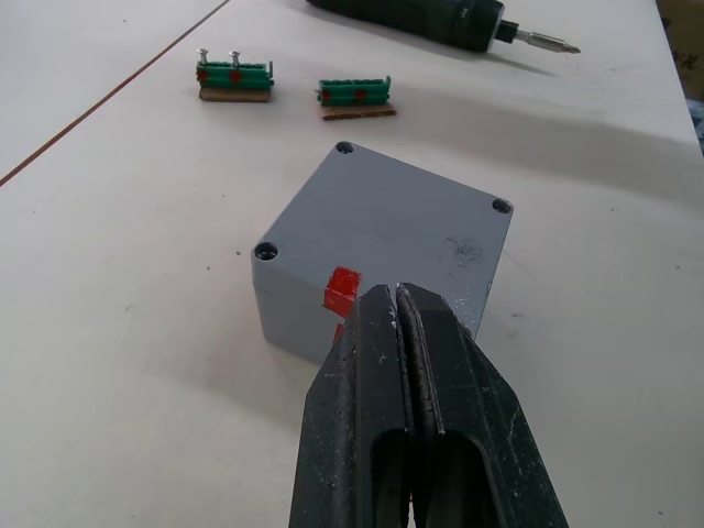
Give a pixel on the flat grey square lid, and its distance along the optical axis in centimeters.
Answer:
(407, 227), 15.6 centimeters

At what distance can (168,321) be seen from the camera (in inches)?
7.28

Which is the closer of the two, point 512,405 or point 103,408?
point 512,405

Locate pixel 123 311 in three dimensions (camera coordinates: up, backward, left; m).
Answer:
(-0.021, -0.186, 0.098)

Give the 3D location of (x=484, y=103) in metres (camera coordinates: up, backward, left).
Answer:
(0.115, -0.316, -0.095)

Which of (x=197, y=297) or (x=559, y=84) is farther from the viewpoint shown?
(x=559, y=84)

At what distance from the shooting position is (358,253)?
146 mm

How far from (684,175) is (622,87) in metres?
0.109

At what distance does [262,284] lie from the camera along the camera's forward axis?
0.148 meters

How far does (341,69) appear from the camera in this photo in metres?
0.320

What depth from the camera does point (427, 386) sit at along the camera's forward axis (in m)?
0.064

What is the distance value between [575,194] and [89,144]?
289mm

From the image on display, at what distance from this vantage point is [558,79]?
35.4 centimetres

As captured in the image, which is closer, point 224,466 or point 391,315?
point 391,315

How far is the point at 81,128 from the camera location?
0.831 ft

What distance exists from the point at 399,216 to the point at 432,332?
92 millimetres

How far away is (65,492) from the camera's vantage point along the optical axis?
0.145 metres

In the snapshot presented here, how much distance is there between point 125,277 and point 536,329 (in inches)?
7.45
